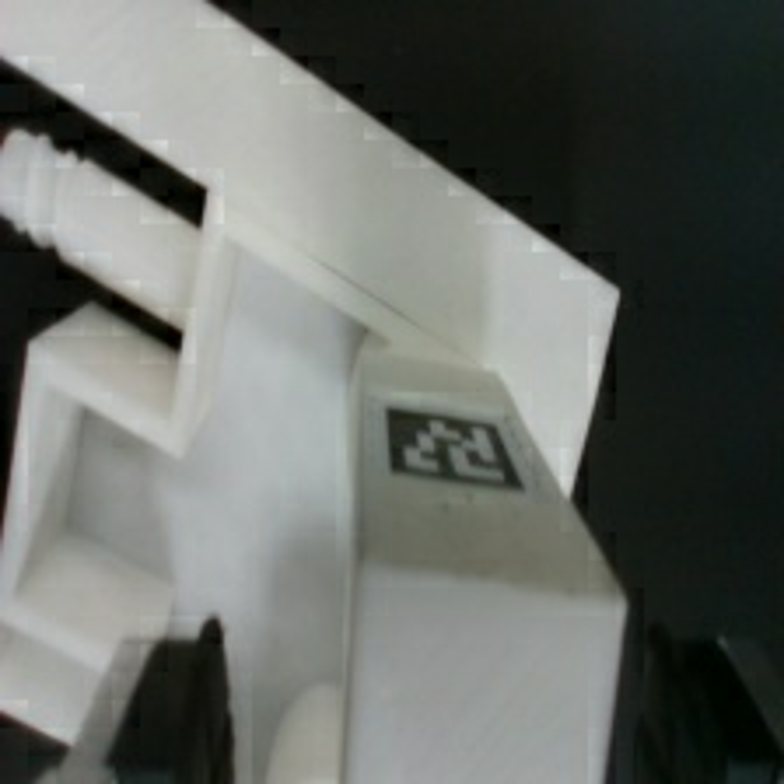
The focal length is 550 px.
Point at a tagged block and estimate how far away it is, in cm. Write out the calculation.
Pixel: (474, 561)
Edges: (358, 563), (610, 573)
Apparent size = sqrt((610 - 358)^2 + (573 - 563)^2) = 252 px
True size: about 3.2 cm
Distance from the camera = focal length * true size / apparent size = 550 * 3.2 / 252 = 7.0 cm
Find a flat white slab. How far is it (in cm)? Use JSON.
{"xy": [386, 246], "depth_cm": 12.6}
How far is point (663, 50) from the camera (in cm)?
15.4
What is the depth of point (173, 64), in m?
0.117
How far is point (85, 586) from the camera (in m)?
0.147
